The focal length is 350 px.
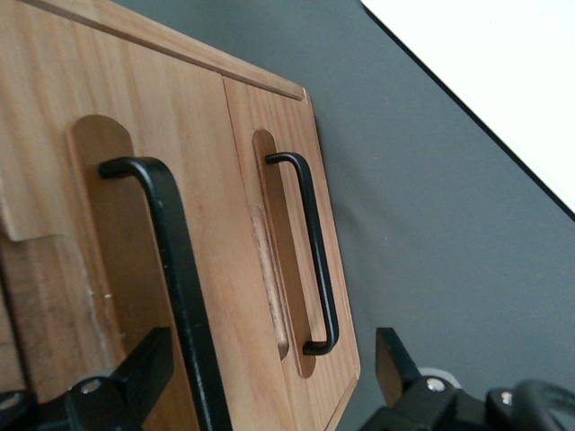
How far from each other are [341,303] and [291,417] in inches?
5.91

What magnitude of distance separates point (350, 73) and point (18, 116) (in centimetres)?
31.4

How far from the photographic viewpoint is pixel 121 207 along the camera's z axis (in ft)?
0.501

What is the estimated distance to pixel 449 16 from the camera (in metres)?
0.317

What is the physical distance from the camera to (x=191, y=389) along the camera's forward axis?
139 mm

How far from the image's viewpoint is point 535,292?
326 mm

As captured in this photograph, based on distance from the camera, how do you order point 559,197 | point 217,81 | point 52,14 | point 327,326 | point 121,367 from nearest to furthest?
point 121,367
point 52,14
point 217,81
point 327,326
point 559,197

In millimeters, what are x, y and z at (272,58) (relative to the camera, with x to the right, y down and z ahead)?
(-22, -183, 402)

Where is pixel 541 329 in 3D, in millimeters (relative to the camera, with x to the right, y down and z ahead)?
(240, 110, 329)

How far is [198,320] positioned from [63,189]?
7.4 centimetres

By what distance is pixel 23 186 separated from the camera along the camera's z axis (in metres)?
0.122

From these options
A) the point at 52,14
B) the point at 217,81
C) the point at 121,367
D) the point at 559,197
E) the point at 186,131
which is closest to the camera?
the point at 121,367

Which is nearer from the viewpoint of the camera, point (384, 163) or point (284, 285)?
point (284, 285)

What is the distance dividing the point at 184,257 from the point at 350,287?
302mm

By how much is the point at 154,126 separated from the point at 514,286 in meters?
0.347

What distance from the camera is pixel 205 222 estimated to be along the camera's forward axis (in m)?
0.206

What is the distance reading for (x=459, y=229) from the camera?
1.138 ft

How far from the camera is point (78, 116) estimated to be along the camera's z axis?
144 mm

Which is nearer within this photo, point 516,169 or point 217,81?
point 217,81

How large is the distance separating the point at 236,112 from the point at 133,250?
13.7 cm

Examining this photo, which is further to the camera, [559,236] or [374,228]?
[374,228]

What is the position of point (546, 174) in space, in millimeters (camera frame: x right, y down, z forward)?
(226, -37, 304)

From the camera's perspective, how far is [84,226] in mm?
139
